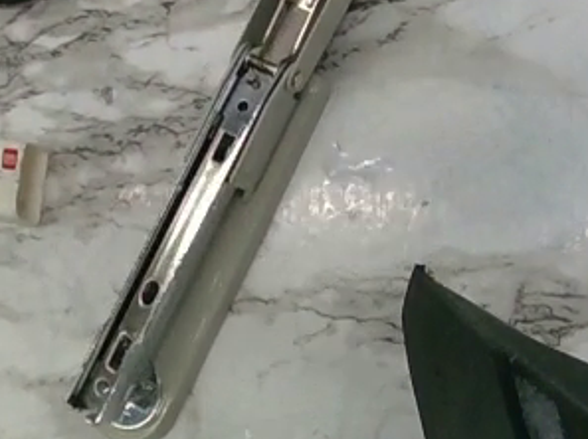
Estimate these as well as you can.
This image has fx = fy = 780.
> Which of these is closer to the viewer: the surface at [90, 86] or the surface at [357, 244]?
surface at [357, 244]
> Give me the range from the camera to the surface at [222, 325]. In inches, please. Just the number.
11.2
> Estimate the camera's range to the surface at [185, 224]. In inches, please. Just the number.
10.3
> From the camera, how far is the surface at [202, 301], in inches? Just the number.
10.9
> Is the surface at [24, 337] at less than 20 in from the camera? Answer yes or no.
Yes
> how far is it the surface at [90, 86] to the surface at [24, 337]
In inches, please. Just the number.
4.2
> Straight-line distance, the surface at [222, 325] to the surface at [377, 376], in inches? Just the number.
2.3
